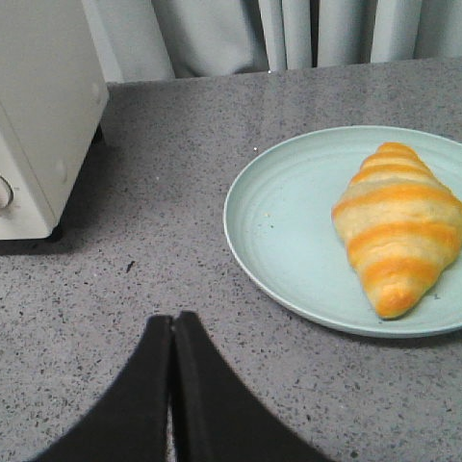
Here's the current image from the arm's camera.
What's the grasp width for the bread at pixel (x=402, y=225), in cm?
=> Looks like 8 centimetres.
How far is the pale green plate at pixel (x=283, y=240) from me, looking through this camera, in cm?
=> Looks like 35 centimetres.
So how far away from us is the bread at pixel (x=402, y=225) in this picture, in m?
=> About 0.28 metres.
